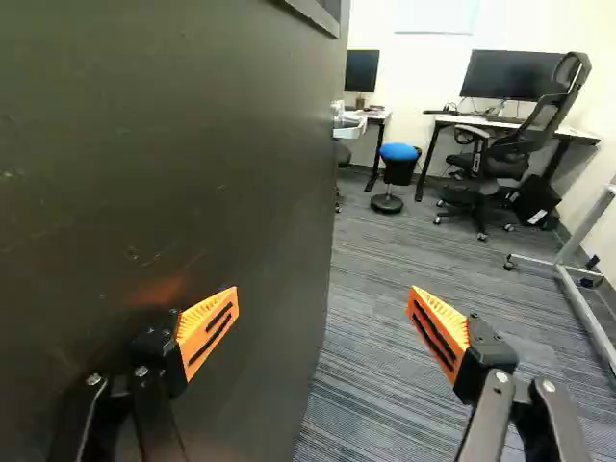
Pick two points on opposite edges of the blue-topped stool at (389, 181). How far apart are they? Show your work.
Real size ~ 61.0 cm
Edge pixels: (379, 211), (403, 144)
Size in pixels = sqrt((403 - 379)**2 + (211 - 144)**2) = 71 px
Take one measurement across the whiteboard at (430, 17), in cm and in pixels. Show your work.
Real size ~ 73.4 cm
Edge pixels: (394, 17), (474, 17)
Size in pixels = 474 - 394 = 80 px
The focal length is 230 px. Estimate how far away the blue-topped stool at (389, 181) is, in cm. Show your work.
Distance = focal length * real size / size in pixels = 230 * 61.0 / 71 = 197.6 cm
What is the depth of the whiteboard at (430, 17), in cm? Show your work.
Distance = focal length * real size / size in pixels = 230 * 73.4 / 80 = 211.0 cm
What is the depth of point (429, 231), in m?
1.99
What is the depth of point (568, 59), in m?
1.27
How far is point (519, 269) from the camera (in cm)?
160.4
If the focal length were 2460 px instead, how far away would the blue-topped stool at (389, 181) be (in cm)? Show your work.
Distance = focal length * real size / size in pixels = 2460 * 61.0 / 71 = 2113.5 cm
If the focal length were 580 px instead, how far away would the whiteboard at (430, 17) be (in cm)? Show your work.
Distance = focal length * real size / size in pixels = 580 * 73.4 / 80 = 532.1 cm
